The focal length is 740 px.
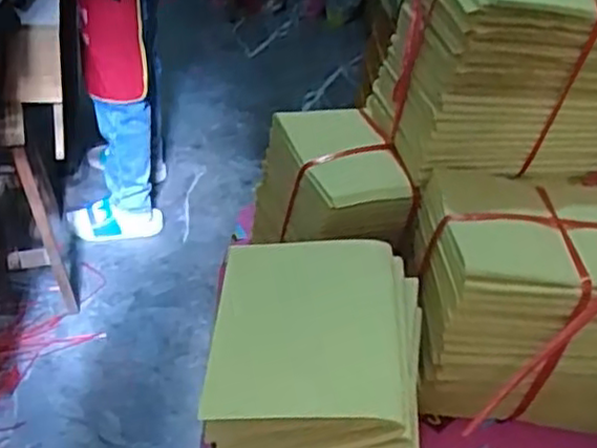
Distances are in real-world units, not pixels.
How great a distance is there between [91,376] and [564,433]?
1.117 m

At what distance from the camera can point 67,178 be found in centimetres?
199.1

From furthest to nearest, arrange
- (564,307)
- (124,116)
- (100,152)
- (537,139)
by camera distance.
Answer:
(100,152) → (124,116) → (537,139) → (564,307)

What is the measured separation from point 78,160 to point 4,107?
542 mm

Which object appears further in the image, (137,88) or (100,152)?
(100,152)

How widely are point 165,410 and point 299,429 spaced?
1081 mm

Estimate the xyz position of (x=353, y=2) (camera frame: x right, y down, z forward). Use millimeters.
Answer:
(194, -799, 2673)

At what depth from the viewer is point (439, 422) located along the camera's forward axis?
0.593 metres

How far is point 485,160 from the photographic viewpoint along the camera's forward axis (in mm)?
585

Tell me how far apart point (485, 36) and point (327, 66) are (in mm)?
2040

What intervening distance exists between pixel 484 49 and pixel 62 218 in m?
1.529

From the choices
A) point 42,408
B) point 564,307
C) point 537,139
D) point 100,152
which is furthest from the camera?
point 100,152

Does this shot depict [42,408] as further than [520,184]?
Yes

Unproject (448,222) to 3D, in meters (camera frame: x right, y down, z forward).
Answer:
(0.105, -0.001, 0.533)

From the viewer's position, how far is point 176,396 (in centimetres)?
150.0

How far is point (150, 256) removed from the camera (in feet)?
5.834

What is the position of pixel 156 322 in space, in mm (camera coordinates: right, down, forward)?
(-324, 226, 1669)

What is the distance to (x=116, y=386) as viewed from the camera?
149.2 centimetres

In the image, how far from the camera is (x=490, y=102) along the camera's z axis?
0.553 meters

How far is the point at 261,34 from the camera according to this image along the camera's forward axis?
280.5 centimetres

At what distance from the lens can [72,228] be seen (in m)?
1.844

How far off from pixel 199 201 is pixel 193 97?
2.106ft
